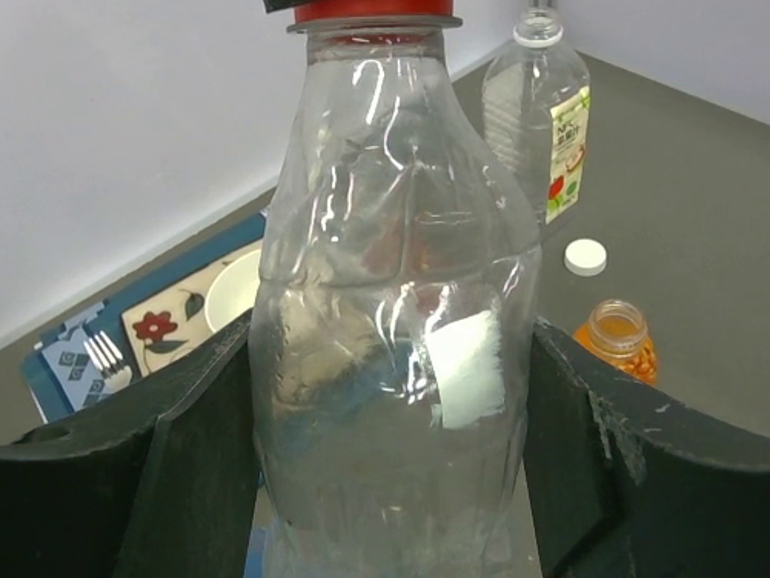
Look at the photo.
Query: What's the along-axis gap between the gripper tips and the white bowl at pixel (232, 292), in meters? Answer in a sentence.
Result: Moving straight along its axis, the tool tip reaches the level of the white bowl at pixel (232, 292) after 0.248 m.
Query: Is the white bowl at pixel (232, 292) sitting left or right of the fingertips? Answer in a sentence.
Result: To center on the white bowl at pixel (232, 292), the arm must translate left.
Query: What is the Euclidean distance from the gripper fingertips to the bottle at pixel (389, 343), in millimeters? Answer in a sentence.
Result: The gap between the jaw tips and the bottle at pixel (389, 343) is about 48 mm.
